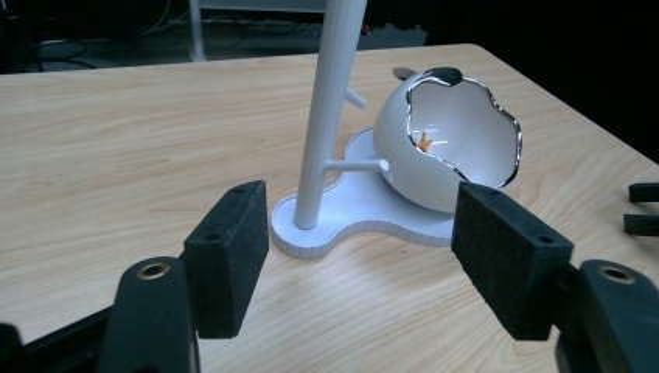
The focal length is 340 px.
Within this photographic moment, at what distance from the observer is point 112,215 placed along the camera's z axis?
27.1cm

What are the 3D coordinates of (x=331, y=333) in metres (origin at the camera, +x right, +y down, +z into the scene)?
(0.003, 0.105, 0.240)

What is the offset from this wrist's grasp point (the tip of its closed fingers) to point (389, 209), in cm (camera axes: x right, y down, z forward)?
(4.6, 1.5, 20.0)

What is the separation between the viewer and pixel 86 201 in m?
0.276

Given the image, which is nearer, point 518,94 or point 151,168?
point 151,168

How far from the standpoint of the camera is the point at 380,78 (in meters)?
0.509

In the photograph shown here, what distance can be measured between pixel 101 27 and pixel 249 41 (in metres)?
0.700

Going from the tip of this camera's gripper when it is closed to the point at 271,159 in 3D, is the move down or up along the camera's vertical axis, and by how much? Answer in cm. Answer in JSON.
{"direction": "up", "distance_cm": 3.4}

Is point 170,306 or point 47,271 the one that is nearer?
point 170,306

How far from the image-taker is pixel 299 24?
209.1 centimetres

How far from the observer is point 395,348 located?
0.791 feet

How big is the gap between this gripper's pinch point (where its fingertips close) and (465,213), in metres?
0.033

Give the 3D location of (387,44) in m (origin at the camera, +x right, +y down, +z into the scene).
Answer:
(0.382, -0.907, 2.146)

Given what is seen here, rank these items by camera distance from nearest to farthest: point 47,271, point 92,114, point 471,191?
point 471,191
point 47,271
point 92,114

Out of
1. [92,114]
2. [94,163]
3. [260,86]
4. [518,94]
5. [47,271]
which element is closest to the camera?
[47,271]

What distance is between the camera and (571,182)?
41.7cm

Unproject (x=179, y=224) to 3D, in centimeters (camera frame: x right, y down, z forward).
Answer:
(-12.3, 3.2, 27.7)

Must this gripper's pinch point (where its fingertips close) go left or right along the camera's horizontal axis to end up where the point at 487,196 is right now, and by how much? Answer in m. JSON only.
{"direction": "right", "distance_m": 0.032}

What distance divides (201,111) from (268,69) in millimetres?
133

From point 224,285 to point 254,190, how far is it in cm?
2.9

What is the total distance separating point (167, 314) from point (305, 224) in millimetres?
223

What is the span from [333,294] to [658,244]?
375mm

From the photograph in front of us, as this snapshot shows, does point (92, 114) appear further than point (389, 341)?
Yes

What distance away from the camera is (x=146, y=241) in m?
0.261

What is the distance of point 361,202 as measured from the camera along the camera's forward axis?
0.312 meters

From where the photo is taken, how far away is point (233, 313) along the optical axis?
74 millimetres

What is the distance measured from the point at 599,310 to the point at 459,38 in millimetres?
1524
